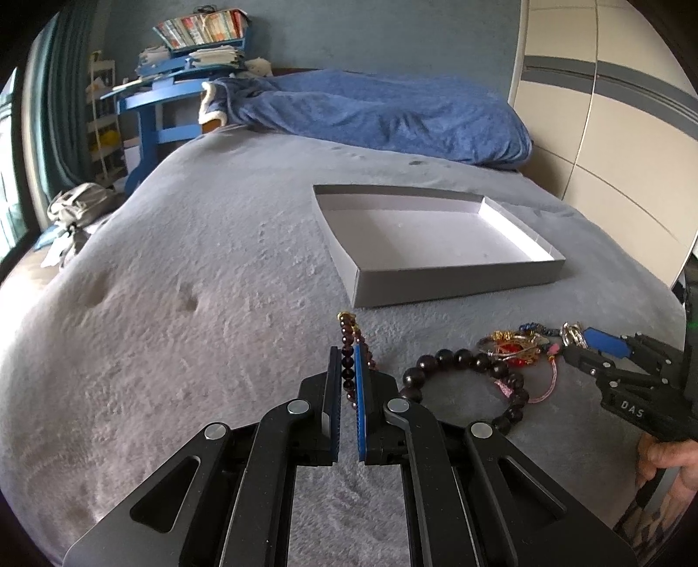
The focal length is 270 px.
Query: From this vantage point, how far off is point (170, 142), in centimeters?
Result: 135.0cm
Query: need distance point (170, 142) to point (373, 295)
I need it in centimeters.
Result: 198.1cm
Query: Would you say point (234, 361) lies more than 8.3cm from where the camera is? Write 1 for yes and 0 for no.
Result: 1
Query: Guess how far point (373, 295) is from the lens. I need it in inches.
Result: 7.9in
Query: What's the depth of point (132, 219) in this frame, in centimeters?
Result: 26.9cm
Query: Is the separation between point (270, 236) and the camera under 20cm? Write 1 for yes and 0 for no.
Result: 0
